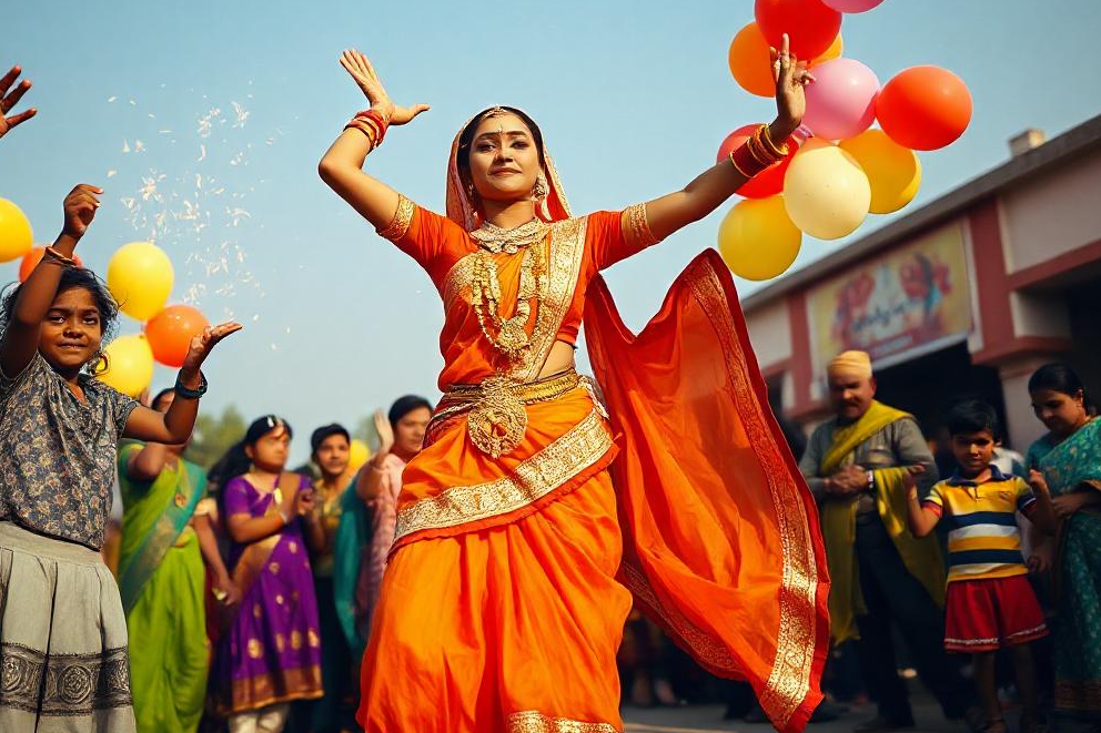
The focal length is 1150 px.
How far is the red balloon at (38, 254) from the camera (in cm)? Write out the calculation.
Opposite edges: (16, 275), (81, 258)
Physical size ≈ 40.5 cm
Size in pixels = √((81 − 16)² + (275 − 258)²) = 67 px
Distance from the camera = focal length × physical size / size in pixels = 1150 × 40.5 / 67 = 695.1 cm
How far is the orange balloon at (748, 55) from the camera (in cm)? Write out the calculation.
Opposite edges: (752, 21), (757, 96)
Physical size ≈ 34.5 cm
Size in pixels = √((757 − 752)² + (96 − 21)²) = 75 px
Distance from the camera = focal length × physical size / size in pixels = 1150 × 34.5 / 75 = 529.0 cm
